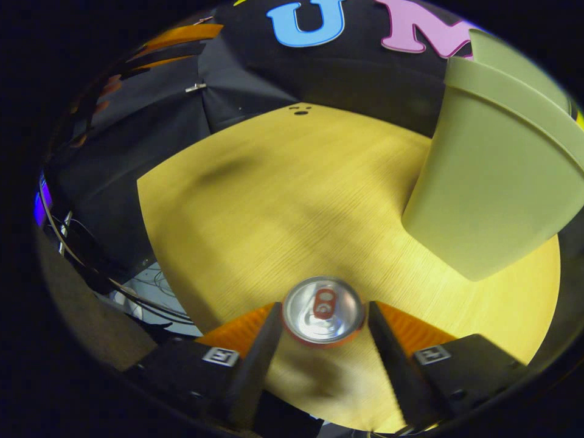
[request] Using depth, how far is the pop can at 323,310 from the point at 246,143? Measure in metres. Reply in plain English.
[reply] Estimated: 0.508 metres.
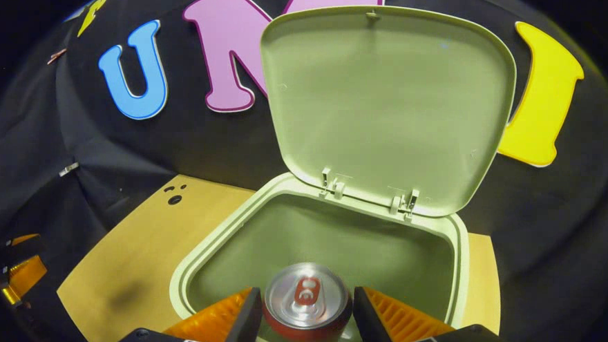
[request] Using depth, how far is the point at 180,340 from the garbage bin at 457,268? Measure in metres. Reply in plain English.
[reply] Estimated: 0.179 metres.
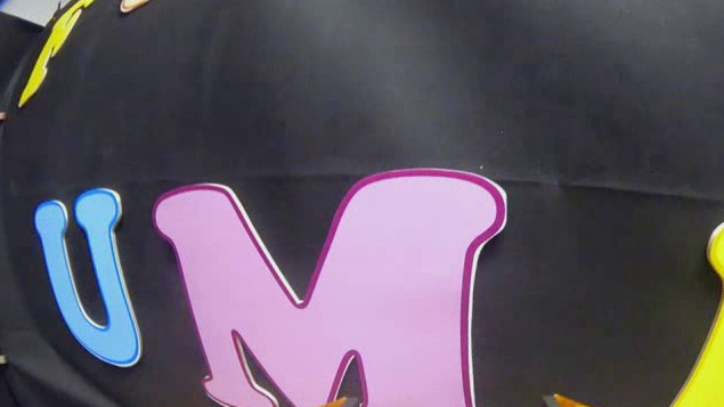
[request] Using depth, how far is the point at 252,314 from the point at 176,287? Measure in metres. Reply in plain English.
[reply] Estimated: 0.113 metres.
